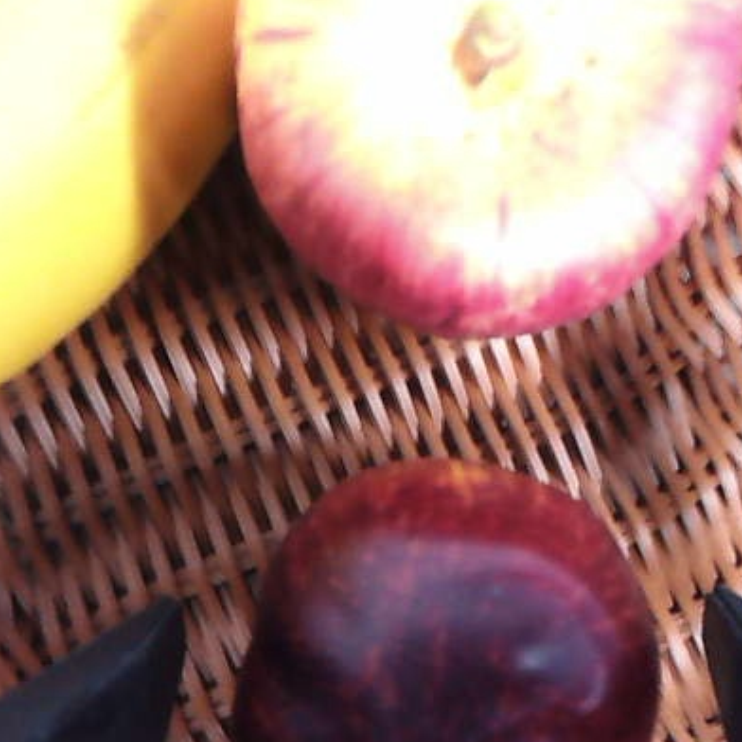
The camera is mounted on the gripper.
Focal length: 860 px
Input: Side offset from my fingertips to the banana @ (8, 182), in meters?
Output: left: 0.056
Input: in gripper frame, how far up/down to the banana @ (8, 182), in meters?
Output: up: 0.060
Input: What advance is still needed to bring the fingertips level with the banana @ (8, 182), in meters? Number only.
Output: 0.006
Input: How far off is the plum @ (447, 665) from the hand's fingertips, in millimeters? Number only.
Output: 24
